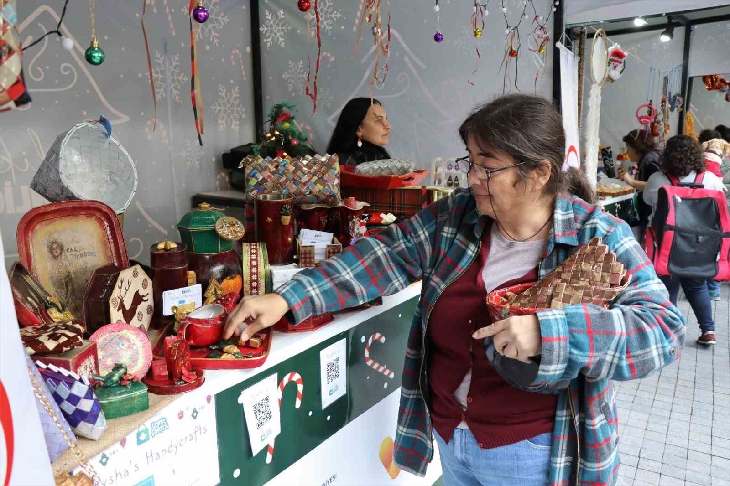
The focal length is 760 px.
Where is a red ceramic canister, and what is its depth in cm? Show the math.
Pixel: (166, 273)
Edges: (157, 328), (172, 241)
Size in pixels = √((172 - 157)² + (328 - 241)²) = 88 px
True size ≈ 19.0 cm
Distance from the camera = focal length · true size / size in pixels = 760 · 19.0 / 88 = 164.1 cm
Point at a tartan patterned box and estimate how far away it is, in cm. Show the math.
Pixel: (397, 199)
Edges: (343, 199), (450, 193)
Size in pixels = √((450 - 343)² + (199 - 193)²) = 107 px
True size ≈ 34.4 cm
Distance from the camera = focal length · true size / size in pixels = 760 · 34.4 / 107 = 244.3 cm
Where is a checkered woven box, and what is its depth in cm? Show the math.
Pixel: (565, 285)
Edges: (488, 309), (623, 266)
Size in pixels = √((623 - 488)² + (309 - 266)²) = 142 px
True size ≈ 26.5 cm
Distance from the camera = focal length · true size / size in pixels = 760 · 26.5 / 142 = 141.8 cm
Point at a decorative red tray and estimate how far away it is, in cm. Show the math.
Pixel: (217, 362)
Edges: (152, 350), (267, 356)
Size in pixels = √((267 - 152)² + (356 - 350)²) = 115 px
True size ≈ 23.4 cm
Distance from the camera = focal length · true size / size in pixels = 760 · 23.4 / 115 = 154.6 cm
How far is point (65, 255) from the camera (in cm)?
153.6
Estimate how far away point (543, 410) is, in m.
1.557
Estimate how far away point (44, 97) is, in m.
3.041
